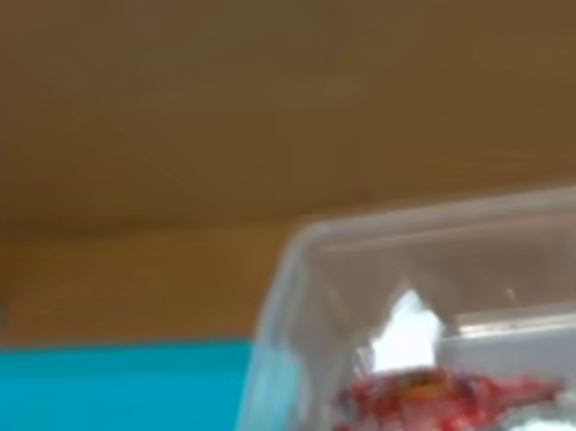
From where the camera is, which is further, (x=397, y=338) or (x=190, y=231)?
(x=190, y=231)

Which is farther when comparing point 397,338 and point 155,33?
point 155,33

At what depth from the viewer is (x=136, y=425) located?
52.2 cm

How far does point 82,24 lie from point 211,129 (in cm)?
12.7

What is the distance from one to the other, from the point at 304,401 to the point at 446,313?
120 millimetres

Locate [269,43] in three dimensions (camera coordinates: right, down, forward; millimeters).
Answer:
(-11, -134, 612)

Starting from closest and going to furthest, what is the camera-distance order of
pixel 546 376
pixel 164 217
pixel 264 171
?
pixel 546 376
pixel 264 171
pixel 164 217

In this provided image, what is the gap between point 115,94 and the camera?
0.676m

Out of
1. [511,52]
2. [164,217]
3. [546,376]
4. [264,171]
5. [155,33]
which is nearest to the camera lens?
[546,376]

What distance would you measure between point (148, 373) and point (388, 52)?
30.1cm

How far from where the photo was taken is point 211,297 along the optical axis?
630 mm

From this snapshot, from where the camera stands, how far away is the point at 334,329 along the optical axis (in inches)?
19.13

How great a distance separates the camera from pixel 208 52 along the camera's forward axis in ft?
2.067

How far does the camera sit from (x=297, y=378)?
415 mm

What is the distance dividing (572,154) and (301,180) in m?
0.235

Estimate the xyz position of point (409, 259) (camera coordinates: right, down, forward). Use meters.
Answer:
(0.075, 0.027, 0.457)

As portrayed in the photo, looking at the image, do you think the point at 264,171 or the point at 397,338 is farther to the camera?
the point at 264,171

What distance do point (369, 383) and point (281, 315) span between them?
0.201ft

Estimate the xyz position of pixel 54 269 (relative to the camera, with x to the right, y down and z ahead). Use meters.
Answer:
(-0.209, 0.051, 0.741)

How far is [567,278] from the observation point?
45.3 cm

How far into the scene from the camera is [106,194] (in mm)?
746

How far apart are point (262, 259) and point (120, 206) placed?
0.557 ft

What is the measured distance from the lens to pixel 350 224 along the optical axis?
0.456 meters
